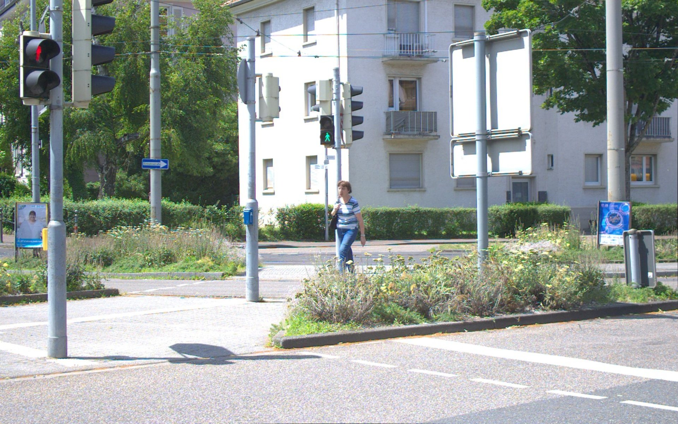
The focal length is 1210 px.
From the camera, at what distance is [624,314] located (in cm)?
1470

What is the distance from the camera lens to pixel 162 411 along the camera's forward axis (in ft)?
27.4

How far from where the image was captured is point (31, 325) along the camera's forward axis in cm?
1305

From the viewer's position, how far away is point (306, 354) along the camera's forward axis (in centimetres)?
1114

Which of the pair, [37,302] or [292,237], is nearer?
[37,302]

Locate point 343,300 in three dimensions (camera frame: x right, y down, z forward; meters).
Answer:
(0.07, 0.97, 12.80)

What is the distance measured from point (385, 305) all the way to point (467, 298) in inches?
37.8

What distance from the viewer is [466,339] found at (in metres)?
12.3

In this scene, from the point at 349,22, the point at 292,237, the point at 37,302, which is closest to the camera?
the point at 37,302

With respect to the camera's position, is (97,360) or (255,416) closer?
(255,416)

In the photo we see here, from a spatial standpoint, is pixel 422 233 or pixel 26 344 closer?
pixel 26 344

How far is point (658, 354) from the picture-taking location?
37.3 ft

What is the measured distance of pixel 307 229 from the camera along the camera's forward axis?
3980cm

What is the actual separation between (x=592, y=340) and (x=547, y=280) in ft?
7.06

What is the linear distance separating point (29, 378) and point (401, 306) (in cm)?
451

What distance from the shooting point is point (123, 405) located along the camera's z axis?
8478mm

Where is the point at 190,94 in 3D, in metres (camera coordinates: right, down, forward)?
(-4.79, -3.67, 39.56)

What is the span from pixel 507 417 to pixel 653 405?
3.88ft

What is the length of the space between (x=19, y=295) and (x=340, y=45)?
31.8 metres

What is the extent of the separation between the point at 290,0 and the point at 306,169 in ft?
23.1

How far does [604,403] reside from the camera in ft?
28.3

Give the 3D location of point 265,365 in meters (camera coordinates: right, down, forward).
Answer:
(-0.62, 1.35, 10.44)

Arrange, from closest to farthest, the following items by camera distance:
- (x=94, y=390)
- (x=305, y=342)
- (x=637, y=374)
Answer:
1. (x=94, y=390)
2. (x=637, y=374)
3. (x=305, y=342)
